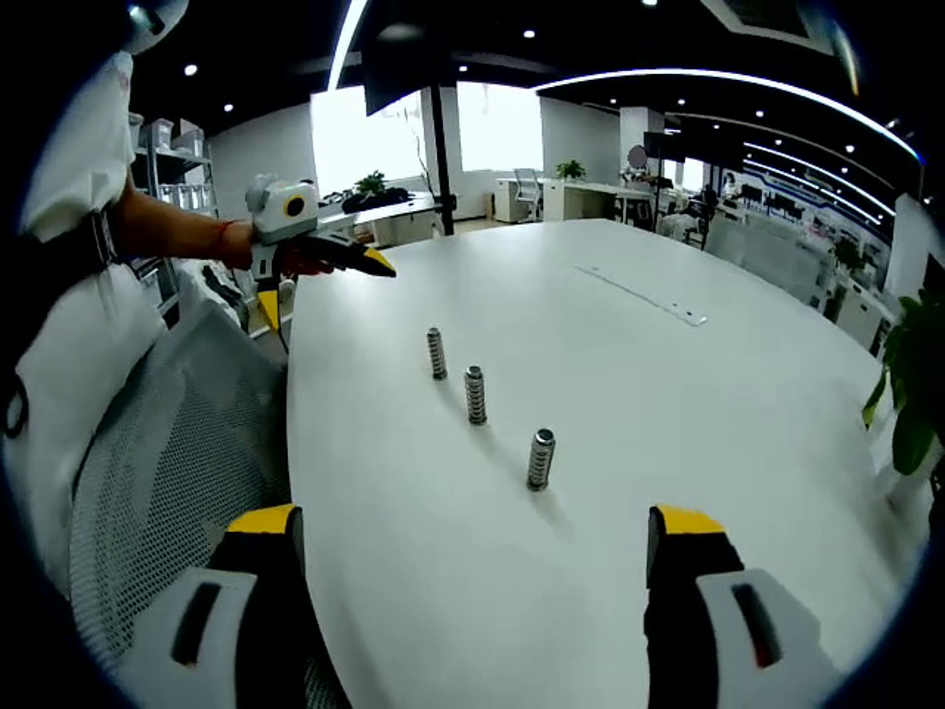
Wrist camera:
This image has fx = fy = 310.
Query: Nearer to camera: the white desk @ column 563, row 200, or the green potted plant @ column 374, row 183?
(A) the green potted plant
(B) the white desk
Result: A
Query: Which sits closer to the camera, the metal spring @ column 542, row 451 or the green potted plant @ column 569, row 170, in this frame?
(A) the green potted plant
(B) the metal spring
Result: B
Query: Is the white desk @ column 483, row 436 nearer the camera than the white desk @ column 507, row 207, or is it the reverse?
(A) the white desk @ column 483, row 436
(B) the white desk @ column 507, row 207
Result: A
